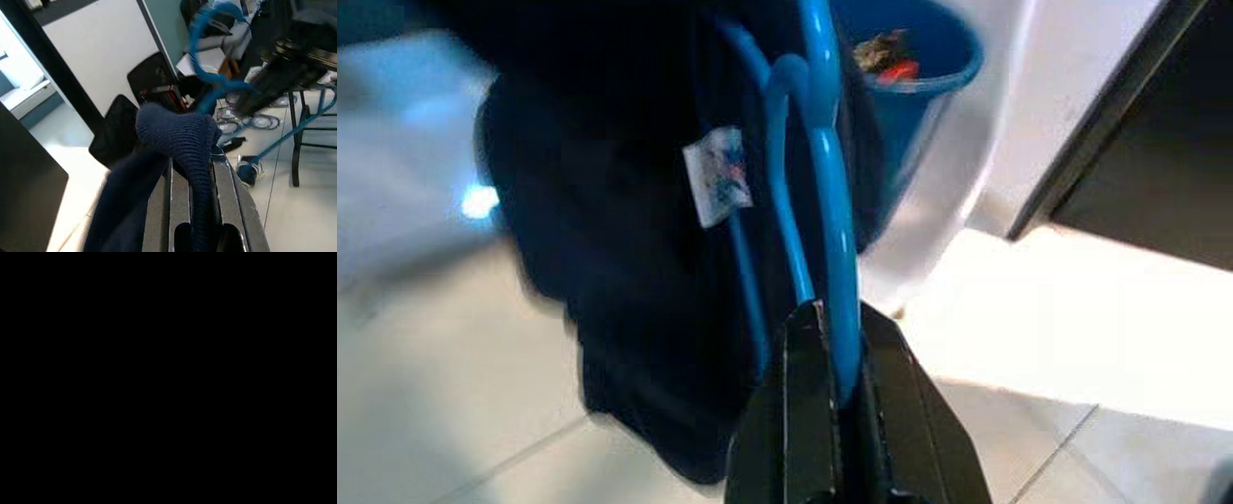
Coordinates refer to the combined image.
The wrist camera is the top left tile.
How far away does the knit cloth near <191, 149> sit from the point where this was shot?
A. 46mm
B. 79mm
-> B.
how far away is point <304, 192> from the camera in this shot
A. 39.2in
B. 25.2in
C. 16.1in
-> A.
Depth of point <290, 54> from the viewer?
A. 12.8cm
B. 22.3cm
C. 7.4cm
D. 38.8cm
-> B.
